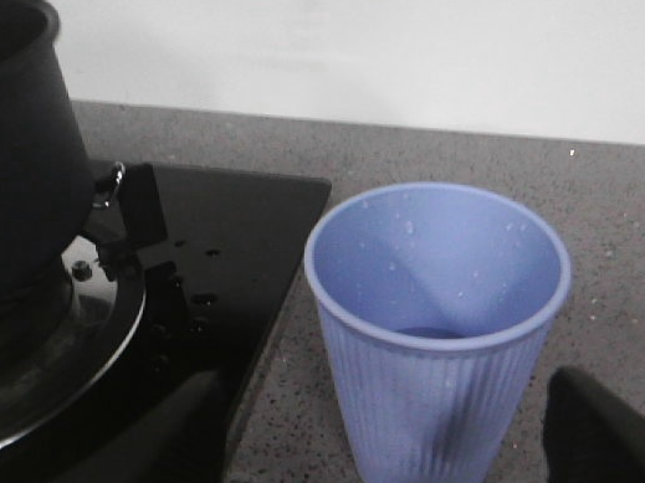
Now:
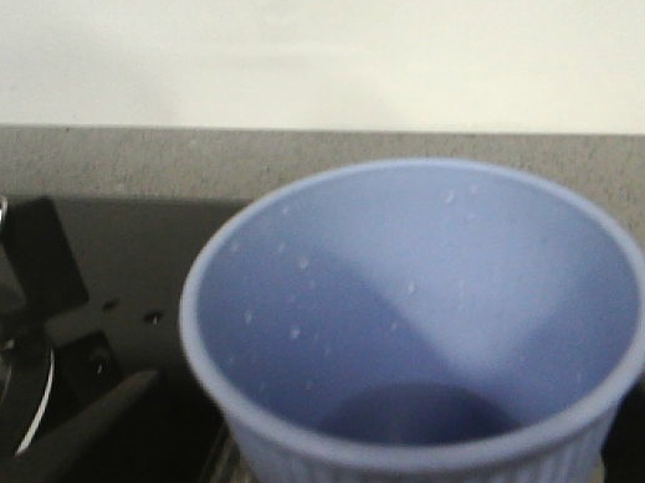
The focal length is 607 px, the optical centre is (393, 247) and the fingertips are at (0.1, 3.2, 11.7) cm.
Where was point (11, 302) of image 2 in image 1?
[111, 236]
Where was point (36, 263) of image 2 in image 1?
[136, 210]
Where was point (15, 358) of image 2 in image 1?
[118, 274]
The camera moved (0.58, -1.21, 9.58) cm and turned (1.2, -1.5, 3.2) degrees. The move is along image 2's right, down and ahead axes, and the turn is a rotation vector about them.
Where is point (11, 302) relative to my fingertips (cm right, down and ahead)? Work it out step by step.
Same point in image 1: (111, 236)
Lens distortion: small
Without the rotation = (111, 236) rotated by (-1.2, 1.5, -3.2) degrees = (130, 264)
Parallax in x = 130 − 11 = 119 px
Pixels from centre = 130 − 393 = -263 px
Depth = (focal length × move right − pixels from centre × move ahead) ÷ parallax = (607 × 0.58 − (-263) × 9.58) ÷ 119 = (352.06 − (-2519.54)) ÷ 119 = 2871.6 ÷ 119 = 24.1 cm
Right of the camera ≈ -15.0 cm
Down from the camera ≈ 2.1 cm
Offset = (right, down, depth) − fingertips = (-15.0, 2.1, 24.1) − (0.1, 3.2, 11.7) = (-15.1, -1.1, 12.4) cm
Between the fingers? no
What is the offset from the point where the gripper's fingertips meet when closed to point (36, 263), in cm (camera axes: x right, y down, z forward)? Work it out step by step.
Same point in image 1: (136, 210)
Lens distortion: small
Without the rotation = (136, 210) rotated by (-1.2, 1.5, -3.2) degrees = (153, 237)
Parallax in x = 153 − 36 = 117 px
Pixels from centre = 153 − 393 = -240 px
Depth = (focal length × move right − pixels from centre × move ahead) ÷ parallax = (607 × 0.58 − (-240) × 9.58) ÷ 117 = (352.06 − (-2299.2)) ÷ 117 = 2651.26 ÷ 117 = 22.7 cm
Right of the camera ≈ -13.2 cm
Down from the camera ≈ 0.6 cm
Offset = (right, down, depth) − fingertips = (-13.2, 0.6, 22.7) − (0.1, 3.2, 11.7) = (-13.3, -2.6, 11.0) cm
Between the fingers? no
